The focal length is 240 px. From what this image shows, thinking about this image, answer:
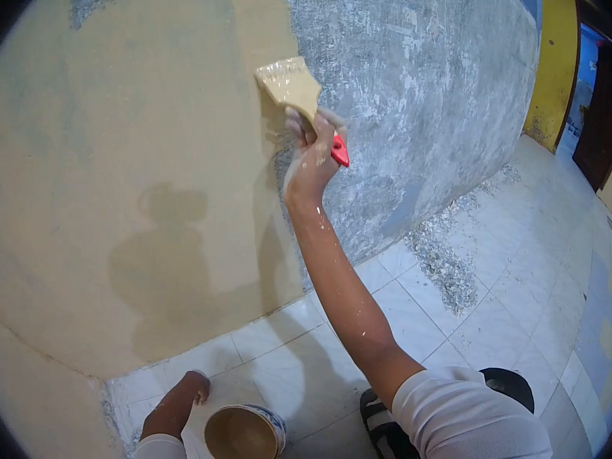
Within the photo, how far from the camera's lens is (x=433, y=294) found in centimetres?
73.4

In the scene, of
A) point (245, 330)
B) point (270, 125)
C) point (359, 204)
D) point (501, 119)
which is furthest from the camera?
point (501, 119)

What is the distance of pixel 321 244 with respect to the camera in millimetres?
307

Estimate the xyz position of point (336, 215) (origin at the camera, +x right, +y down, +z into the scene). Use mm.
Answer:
(79, -35, 600)

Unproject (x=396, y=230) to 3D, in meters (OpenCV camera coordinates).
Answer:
(0.339, 0.005, 0.842)

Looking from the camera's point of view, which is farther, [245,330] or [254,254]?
[245,330]

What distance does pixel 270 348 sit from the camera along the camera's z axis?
0.67m

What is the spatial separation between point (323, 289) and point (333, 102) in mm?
320

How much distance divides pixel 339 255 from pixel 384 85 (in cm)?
36.4

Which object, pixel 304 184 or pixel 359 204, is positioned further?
pixel 359 204

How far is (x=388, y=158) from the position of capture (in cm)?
55.7

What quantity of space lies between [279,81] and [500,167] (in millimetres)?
1706

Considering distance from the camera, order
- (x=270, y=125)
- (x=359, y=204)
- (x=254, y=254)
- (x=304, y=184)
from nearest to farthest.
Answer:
(x=304, y=184)
(x=270, y=125)
(x=254, y=254)
(x=359, y=204)

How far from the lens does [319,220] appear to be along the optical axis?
300mm

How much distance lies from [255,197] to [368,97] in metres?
0.30

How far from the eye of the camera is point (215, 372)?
60.8 centimetres

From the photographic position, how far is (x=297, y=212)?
12.01 inches

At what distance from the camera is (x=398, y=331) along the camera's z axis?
663mm

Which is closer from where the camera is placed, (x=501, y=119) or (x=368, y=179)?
(x=368, y=179)

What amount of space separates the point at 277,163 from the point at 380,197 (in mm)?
354

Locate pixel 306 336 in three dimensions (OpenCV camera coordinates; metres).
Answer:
(-0.001, 0.337, 0.692)

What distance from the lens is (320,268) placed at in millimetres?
316

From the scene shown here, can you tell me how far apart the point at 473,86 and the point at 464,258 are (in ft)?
2.20
